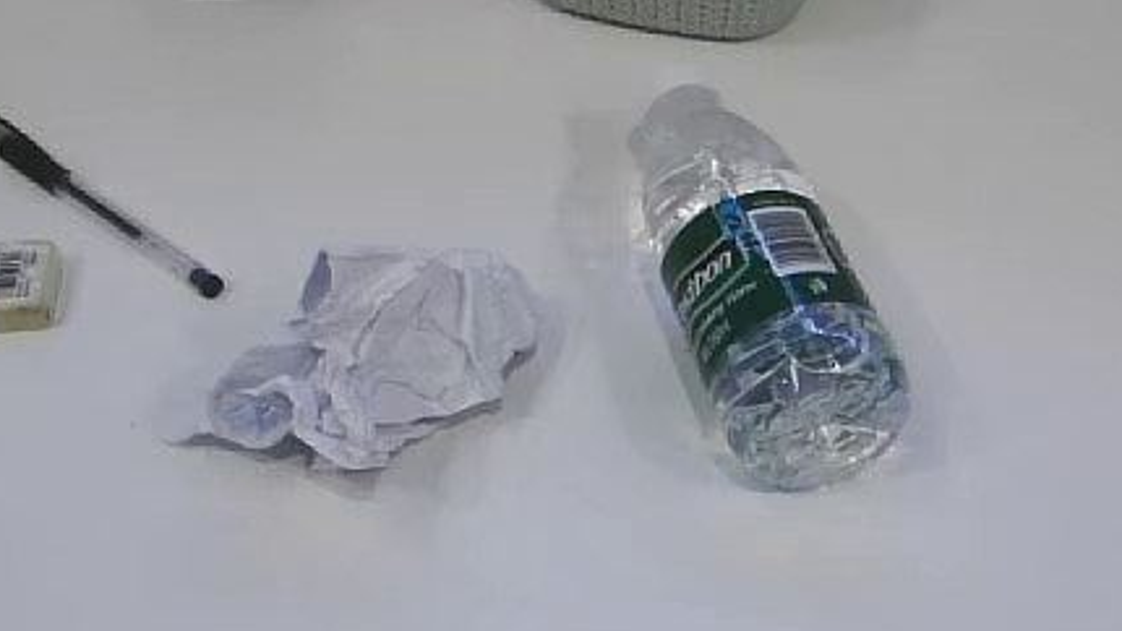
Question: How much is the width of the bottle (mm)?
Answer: 61 mm

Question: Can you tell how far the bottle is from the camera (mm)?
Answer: 395 mm

